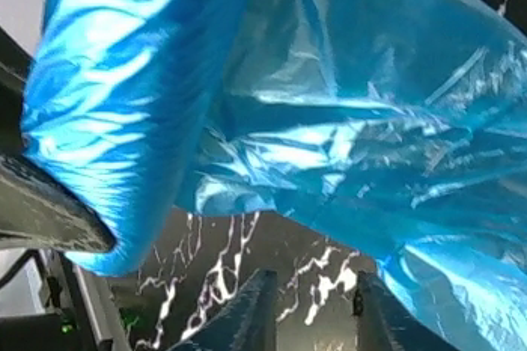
Centering the tool tip on the blue trash bag at pixel <384, 113> calls for a sideways translation of 1.4 cm to the right.
